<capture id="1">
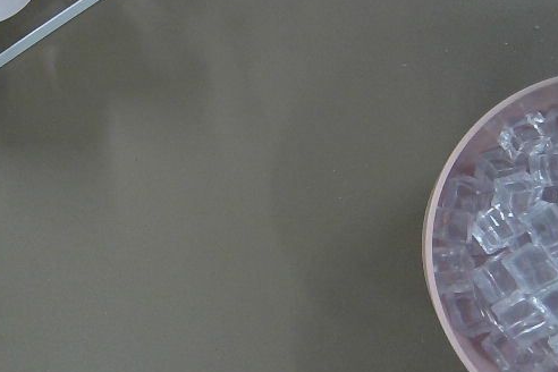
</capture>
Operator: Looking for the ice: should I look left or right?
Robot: Right
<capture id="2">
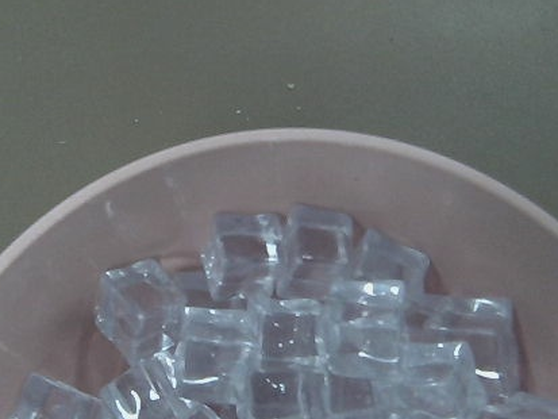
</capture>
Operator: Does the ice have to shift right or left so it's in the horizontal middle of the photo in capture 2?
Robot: Right
